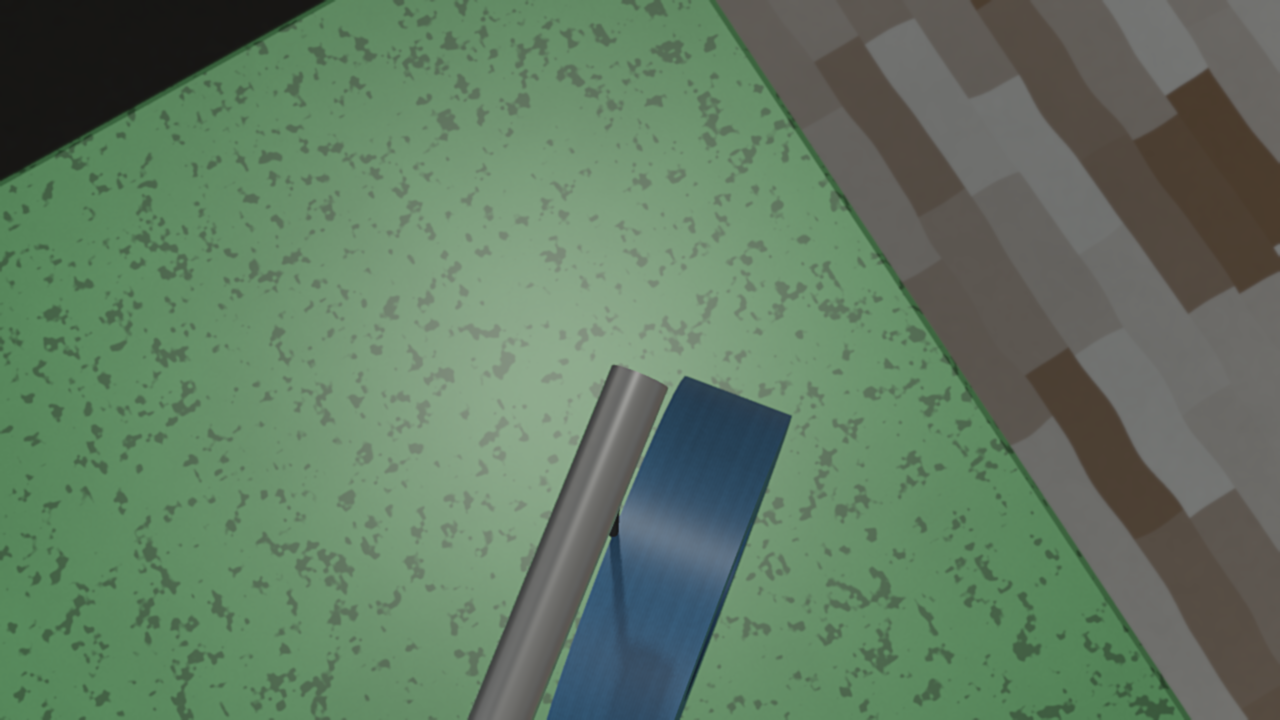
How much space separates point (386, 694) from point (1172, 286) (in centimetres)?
77.9

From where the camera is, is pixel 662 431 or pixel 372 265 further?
pixel 372 265

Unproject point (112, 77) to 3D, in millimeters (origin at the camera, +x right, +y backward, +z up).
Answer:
(-184, -924, 99)

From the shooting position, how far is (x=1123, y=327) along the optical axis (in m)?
1.30

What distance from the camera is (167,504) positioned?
61.7 centimetres

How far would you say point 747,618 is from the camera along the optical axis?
61.2 centimetres

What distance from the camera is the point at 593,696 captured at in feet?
1.36

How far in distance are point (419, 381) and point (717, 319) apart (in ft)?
0.24

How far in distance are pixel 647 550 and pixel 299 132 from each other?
26.0 centimetres

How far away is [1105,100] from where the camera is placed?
4.368 ft

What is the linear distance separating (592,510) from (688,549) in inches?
2.83

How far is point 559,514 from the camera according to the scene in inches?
13.43

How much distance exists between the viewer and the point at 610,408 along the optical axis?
0.34m

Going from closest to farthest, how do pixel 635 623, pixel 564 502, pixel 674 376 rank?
pixel 564 502 < pixel 635 623 < pixel 674 376

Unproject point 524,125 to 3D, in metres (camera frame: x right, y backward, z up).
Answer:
(-0.028, -0.642, 0.057)

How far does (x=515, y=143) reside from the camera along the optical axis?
0.64m

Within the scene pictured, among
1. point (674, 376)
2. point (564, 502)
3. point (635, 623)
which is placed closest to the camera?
point (564, 502)

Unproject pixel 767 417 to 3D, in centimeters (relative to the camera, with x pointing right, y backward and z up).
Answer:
(2.1, -43.2, -0.9)

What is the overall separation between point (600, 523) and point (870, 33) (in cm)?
102.2

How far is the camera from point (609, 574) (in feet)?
1.34

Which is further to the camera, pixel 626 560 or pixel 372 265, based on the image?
pixel 372 265

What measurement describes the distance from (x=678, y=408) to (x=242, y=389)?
222mm
